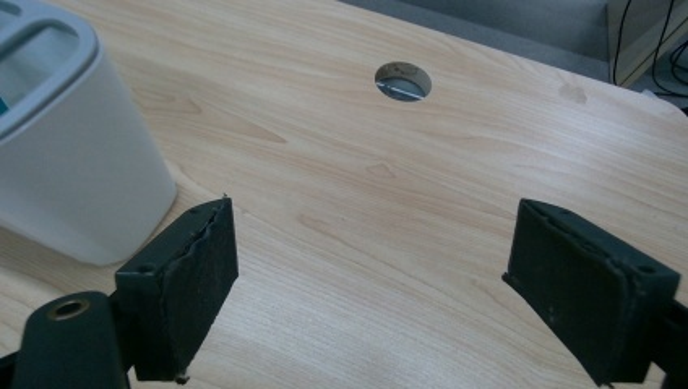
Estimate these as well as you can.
[request] What distance separates the point at <367, 94> from the camera?
[reply] It's about 29.4 cm away.
[request] If I drew a straight line from the point at <367, 94> to the point at <153, 117>, how long would it be?
[reply] Straight line: 16.8 cm.
[request] If I'm looking through this camera, how far away is the point at <265, 132>?
[reply] Depth: 26.5 cm.
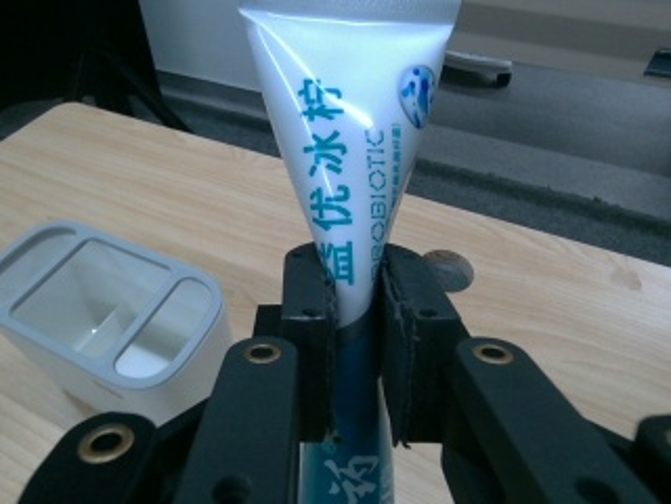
[request] What distance separates the point at <131, 183> from the camera?
[reply] It's about 48.6 cm away.
[request] If I drew a straight line from the point at <485, 177> to the point at <105, 458>, how long would it be?
[reply] Straight line: 144.9 cm.
[request] If I'm looking through this camera, how far away is the point at <349, 421>?
[reply] Depth: 9.3 cm.
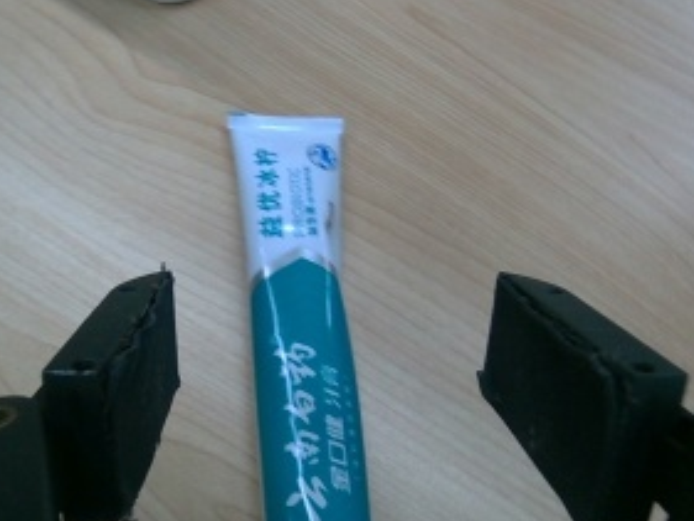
[request] What distance separates the point at <626, 174> from the camera?
[reply] It's about 25.1 cm away.
[request] If I drew a straight line from the point at <430, 282> to the point at <361, 238>, how long would it be?
[reply] Straight line: 3.1 cm.
[request] If I'm looking through this camera, how far away is the point at <270, 304>?
[reply] Depth: 17.3 cm.
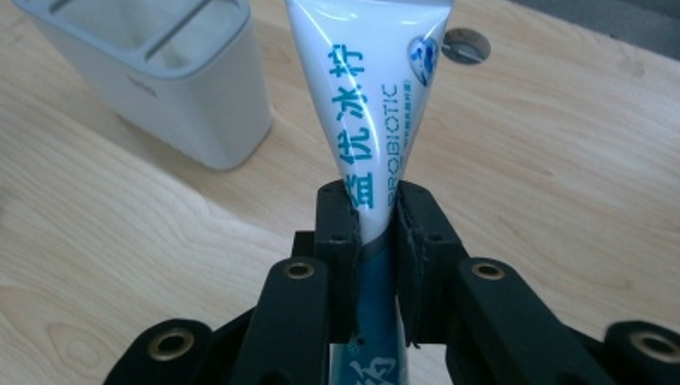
[request] What distance separates the point at <85, 239> from the camera?
[reply] It's about 27.7 cm away.
[request] If I drew a straight line from the point at <16, 105> to the point at <85, 239>, how long would it be?
[reply] Straight line: 15.6 cm.
[request] If I'm looking through this camera, how far away is the point at <466, 348>?
[reply] Depth: 7.0 cm.
